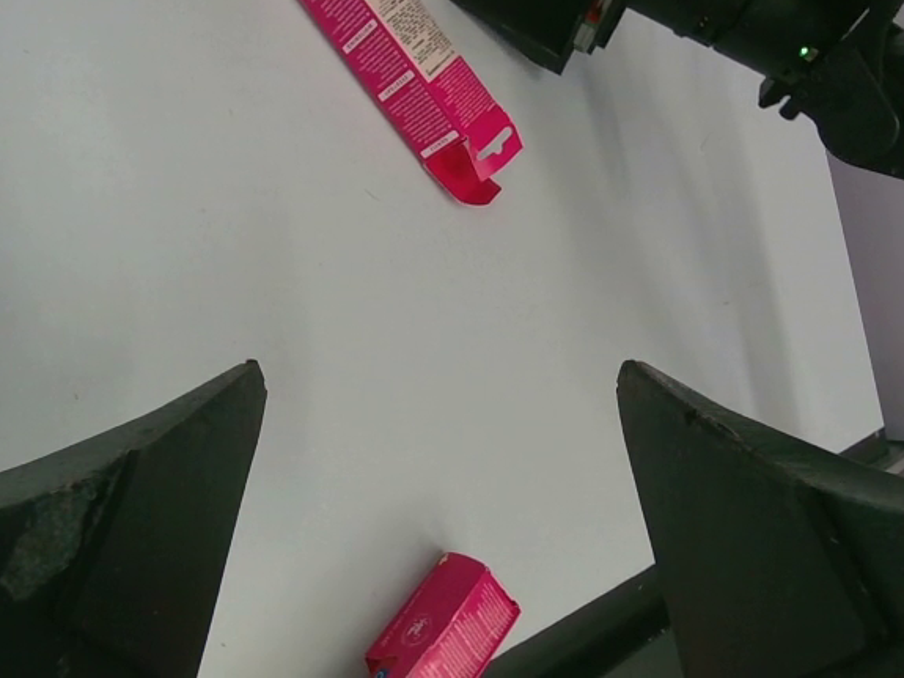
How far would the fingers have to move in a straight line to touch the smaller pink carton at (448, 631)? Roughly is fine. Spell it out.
Eighteen centimetres
